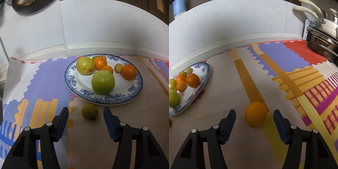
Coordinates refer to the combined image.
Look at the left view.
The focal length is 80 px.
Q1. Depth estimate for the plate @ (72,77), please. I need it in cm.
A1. I'd estimate 20.2 centimetres.

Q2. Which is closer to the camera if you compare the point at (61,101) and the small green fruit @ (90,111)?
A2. Should be the small green fruit @ (90,111).

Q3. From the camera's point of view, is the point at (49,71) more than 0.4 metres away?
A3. no

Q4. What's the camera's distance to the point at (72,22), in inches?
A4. Around 8.5 inches.

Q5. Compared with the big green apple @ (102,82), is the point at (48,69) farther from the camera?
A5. yes

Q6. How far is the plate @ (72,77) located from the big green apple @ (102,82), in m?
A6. That's roughly 0.087 metres.

